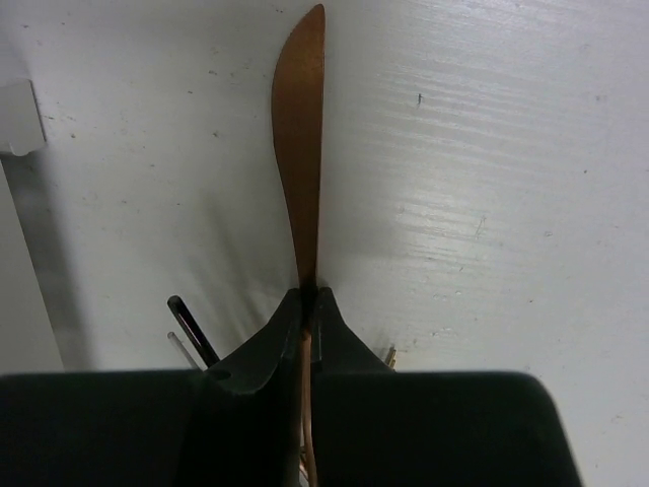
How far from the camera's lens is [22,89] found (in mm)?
112

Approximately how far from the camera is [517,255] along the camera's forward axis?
137 millimetres

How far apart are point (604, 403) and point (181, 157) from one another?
201 mm

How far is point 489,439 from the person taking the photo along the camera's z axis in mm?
30

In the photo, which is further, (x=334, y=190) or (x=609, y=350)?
(x=609, y=350)

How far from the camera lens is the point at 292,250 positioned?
14.0cm

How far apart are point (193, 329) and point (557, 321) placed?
0.463 feet

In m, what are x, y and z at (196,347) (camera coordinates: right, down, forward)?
(-0.052, 0.040, 0.160)

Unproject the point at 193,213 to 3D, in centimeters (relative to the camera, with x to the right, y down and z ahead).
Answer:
(-4.5, -1.1, 13.5)

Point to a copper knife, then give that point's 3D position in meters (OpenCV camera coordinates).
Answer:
(298,133), at (-0.008, -0.033, 0.116)

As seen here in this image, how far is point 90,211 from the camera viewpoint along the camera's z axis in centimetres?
13.6

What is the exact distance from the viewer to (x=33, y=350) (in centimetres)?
13.4

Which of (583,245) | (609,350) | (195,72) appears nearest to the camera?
(195,72)

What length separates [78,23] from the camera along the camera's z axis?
0.106 metres

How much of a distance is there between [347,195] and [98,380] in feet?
0.336

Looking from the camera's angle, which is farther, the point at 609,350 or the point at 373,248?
the point at 609,350

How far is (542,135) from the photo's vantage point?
0.379 feet

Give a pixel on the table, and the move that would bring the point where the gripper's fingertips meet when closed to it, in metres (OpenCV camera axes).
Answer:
(507, 202), offset (0.063, -0.033, -0.022)

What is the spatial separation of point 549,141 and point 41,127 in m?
0.152
